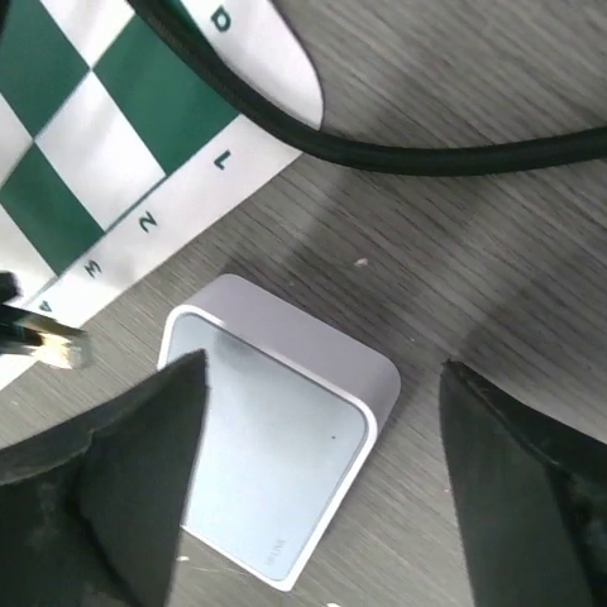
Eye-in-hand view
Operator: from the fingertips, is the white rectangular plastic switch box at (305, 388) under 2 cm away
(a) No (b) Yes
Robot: b
